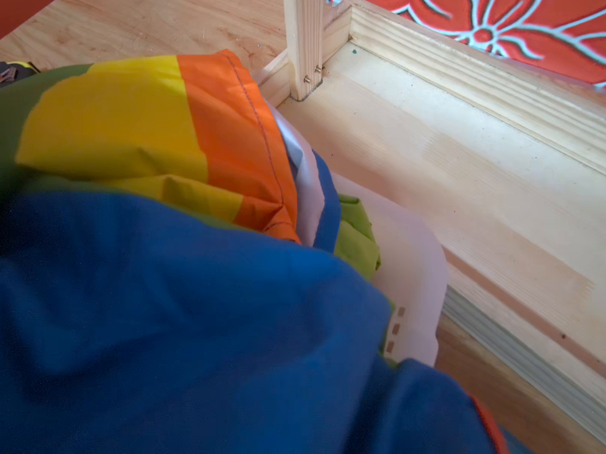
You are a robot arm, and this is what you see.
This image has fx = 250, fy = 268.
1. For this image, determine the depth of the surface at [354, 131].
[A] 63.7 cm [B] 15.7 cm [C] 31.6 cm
C
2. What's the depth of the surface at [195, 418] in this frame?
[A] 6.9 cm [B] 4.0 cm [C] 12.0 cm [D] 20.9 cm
A
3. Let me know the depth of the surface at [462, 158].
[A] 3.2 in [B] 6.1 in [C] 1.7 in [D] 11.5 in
D
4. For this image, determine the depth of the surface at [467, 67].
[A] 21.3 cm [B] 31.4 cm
B
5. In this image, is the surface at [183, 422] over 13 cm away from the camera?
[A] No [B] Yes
A
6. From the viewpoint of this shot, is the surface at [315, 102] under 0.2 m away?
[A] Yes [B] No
B
